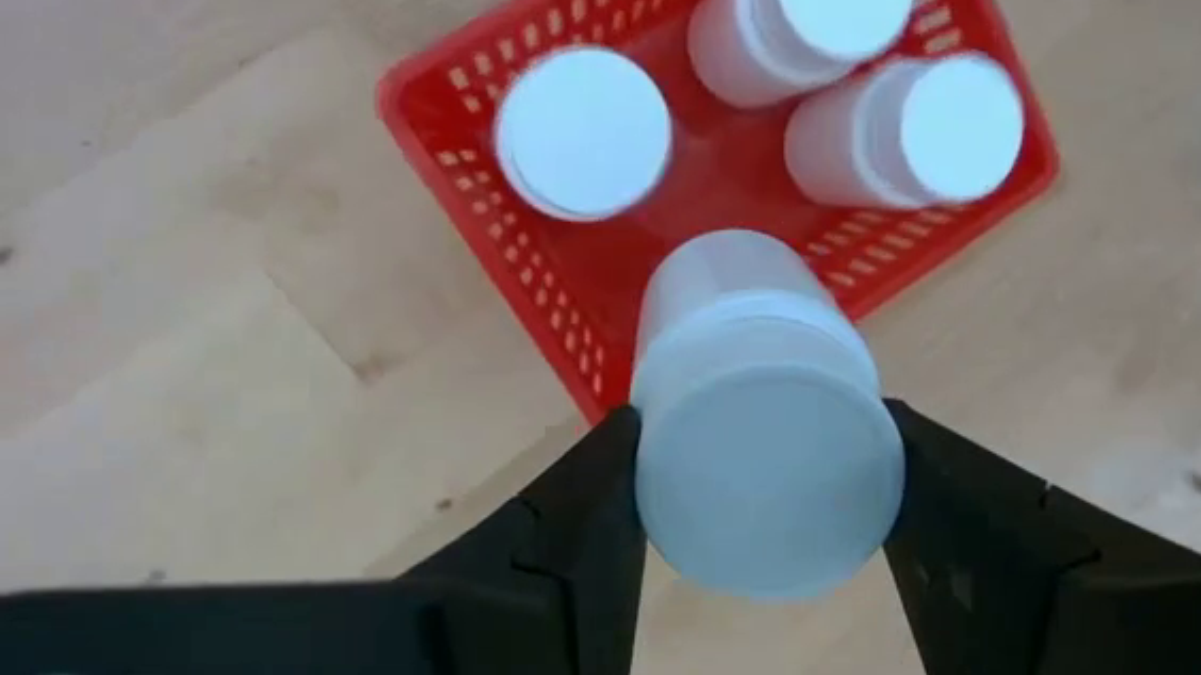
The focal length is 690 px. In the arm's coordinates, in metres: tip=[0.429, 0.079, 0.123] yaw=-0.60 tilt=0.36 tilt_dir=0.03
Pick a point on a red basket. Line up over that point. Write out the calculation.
Red basket: at (569, 299)
Where the gripper would land: (750, 424)
Gap right in the image ≈ -0.016 m
Gap up in the image ≈ 0.008 m
Image right, in the arm's axes = (cos(yaw), sin(yaw)) = (cos(-0.60), sin(-0.60)) = (0.825, -0.565)
Image up, in the arm's axes = (-sin(yaw), cos(yaw)) = (0.565, 0.825)
Move = gap right × image right + gap up × image up = -0.016 × (0.825, -0.565) + 0.008 × (0.565, 0.825) = (-0.009, 0.016) m
New position = tip + move = (0.429, 0.079) + (-0.009, 0.016) = (0.420, 0.095) m
Distance to move = √((-0.009)² + 0.016²) = 0.018 m
Lined up before moving (within 0.02 m)? 0.018 < 0.02, so yes
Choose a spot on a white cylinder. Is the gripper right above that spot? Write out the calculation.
White cylinder: at (906, 139)
Where the gripper would land: (750, 424)
Gap right in the image ≈ 0.060 m
Gap up in the image ≈ 0.050 m
Image right, in the arm's axes = (cos(yaw), sin(yaw)) = (cos(-0.60), sin(-0.60)) = (0.825, -0.565)
Image up, in the arm's axes = (-sin(yaw), cos(yaw)) = (0.565, 0.825)
Move = gap right × image right + gap up × image up = 0.060 × (0.825, -0.565) + 0.050 × (0.565, 0.825) = (0.078, 0.007) m
New position = tip + move = (0.429, 0.079) + (0.078, 0.007) = (0.507, 0.086) m
Distance to move = √(0.078² + 0.007²) = 0.078 m
Lined up (within 0.02 m)? 0.078 ≥ 0.02, so no
